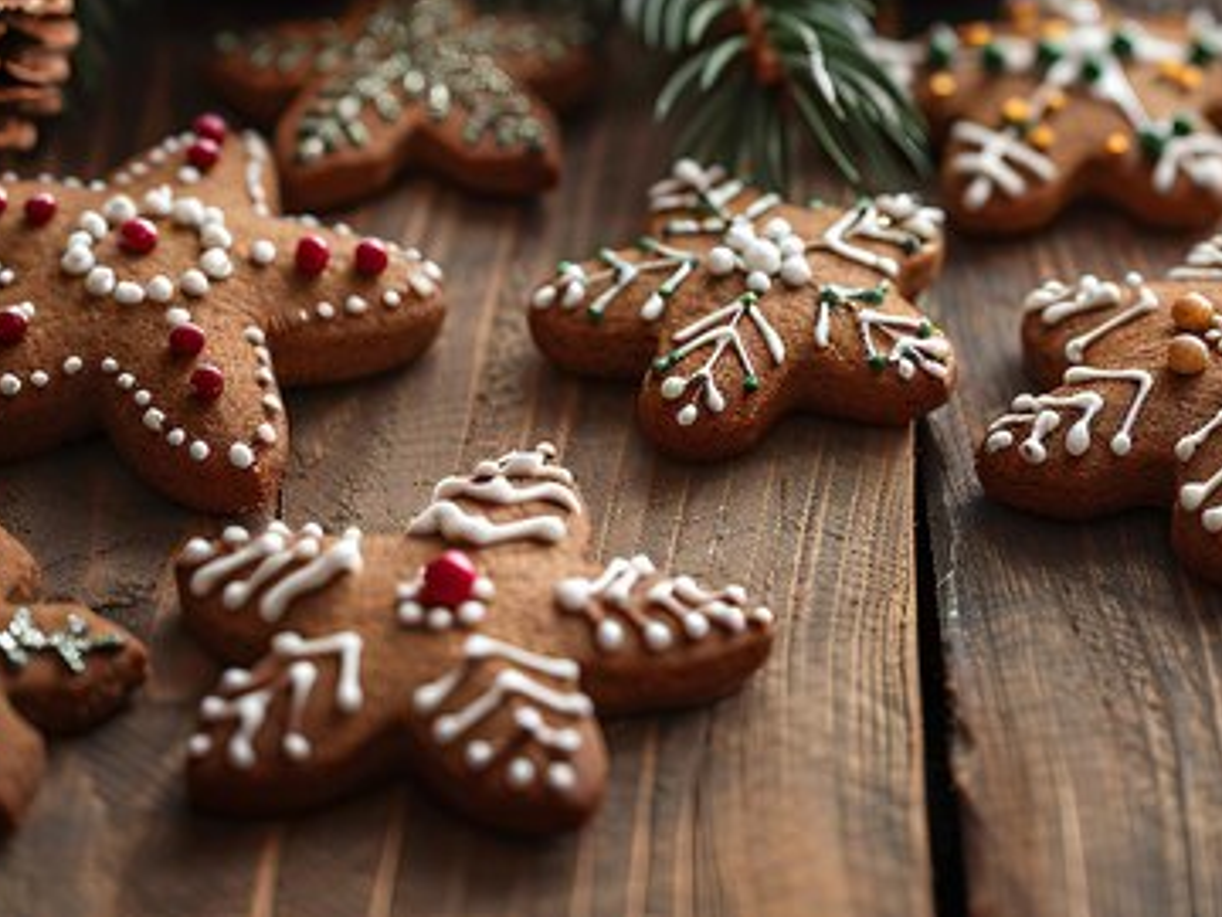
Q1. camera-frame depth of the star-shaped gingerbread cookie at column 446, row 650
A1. 47.9 centimeters

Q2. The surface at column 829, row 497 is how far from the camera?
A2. 52.5 centimeters

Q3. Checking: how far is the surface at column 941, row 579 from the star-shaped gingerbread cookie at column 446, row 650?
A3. 7.5 centimeters

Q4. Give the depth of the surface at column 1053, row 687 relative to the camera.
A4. 49.4 centimeters

